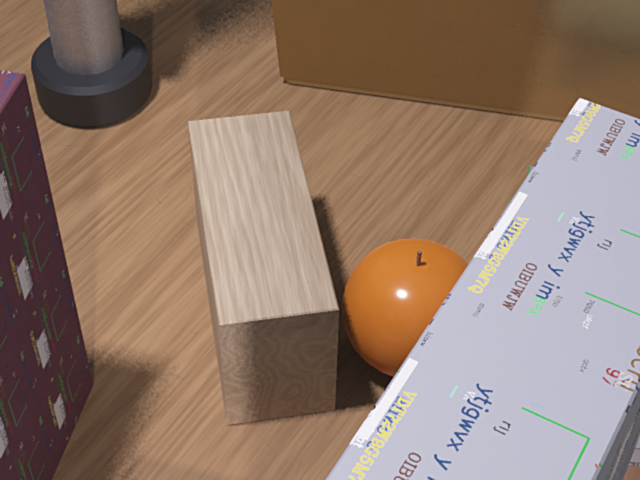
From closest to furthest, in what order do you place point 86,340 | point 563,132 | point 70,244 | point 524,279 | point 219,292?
1. point 524,279
2. point 563,132
3. point 219,292
4. point 86,340
5. point 70,244

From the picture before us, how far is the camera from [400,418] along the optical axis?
264 millimetres

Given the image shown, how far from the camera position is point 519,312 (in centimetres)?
28.7

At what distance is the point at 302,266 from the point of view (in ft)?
1.90

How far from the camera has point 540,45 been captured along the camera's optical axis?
2.378ft

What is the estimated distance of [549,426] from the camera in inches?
10.37

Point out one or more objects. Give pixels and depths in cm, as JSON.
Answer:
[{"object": "block", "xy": [263, 268], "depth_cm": 57.8}]

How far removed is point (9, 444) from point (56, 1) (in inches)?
12.58

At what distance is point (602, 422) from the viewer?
0.26m

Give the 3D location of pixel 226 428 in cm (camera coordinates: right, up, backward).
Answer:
(-5.1, -10.2, -61.4)

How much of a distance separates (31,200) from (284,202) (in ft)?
0.50

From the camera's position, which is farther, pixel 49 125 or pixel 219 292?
pixel 49 125

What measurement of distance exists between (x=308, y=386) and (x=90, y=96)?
27.6cm

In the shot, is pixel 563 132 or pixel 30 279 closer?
pixel 563 132

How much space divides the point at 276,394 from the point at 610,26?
0.31 meters

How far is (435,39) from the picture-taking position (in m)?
0.74

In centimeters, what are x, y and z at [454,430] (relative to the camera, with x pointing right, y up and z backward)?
(3.1, -4.4, -26.2)

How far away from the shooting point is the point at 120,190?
2.427 feet
